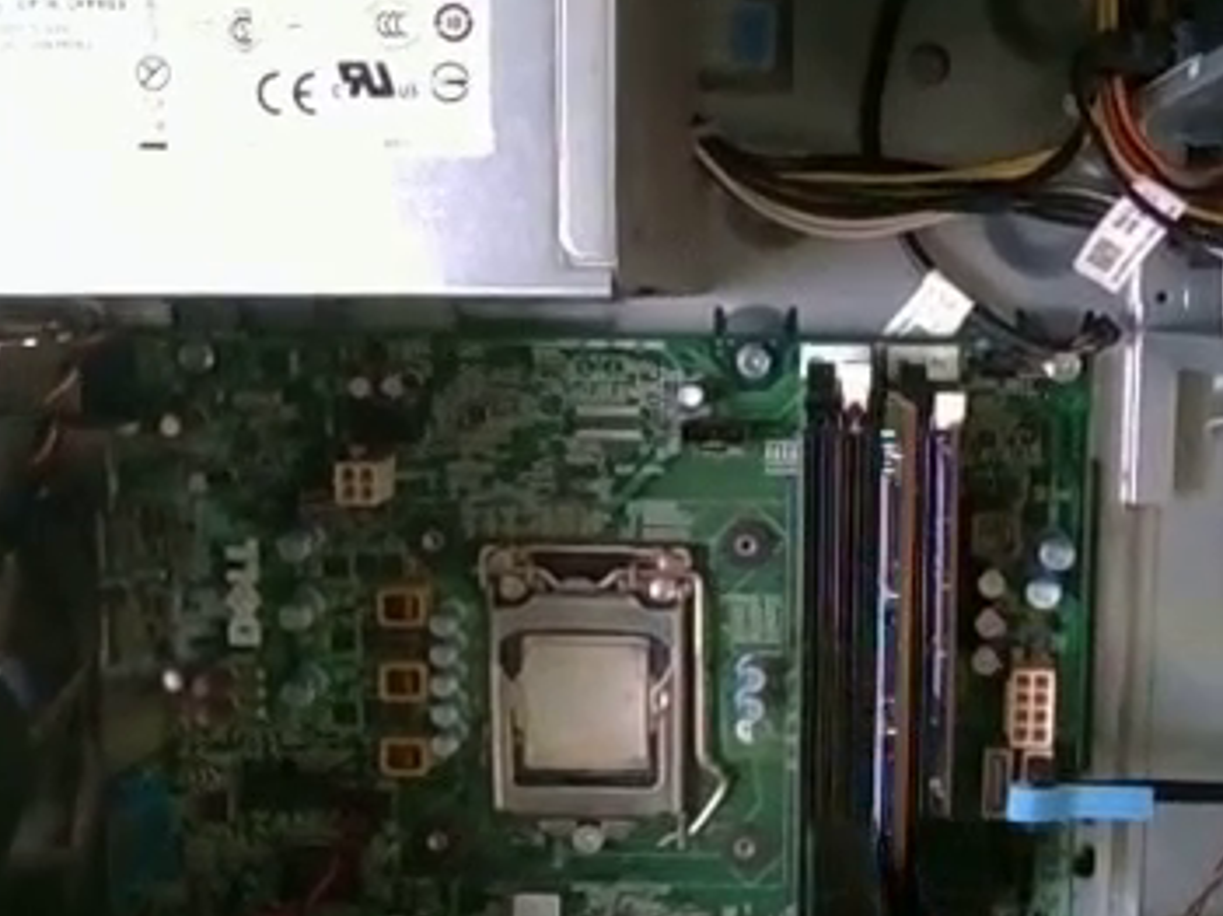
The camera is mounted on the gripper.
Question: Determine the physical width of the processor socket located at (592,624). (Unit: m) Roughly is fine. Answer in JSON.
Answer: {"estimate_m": 0.05}

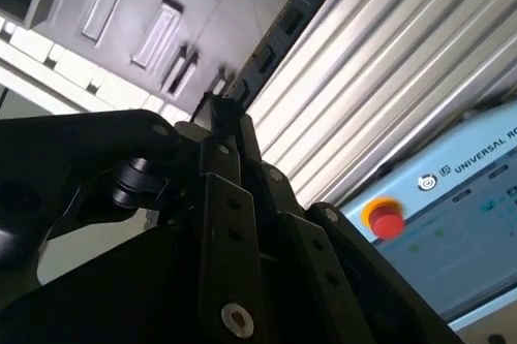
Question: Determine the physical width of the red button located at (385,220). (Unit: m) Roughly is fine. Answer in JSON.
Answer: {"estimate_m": 0.03}

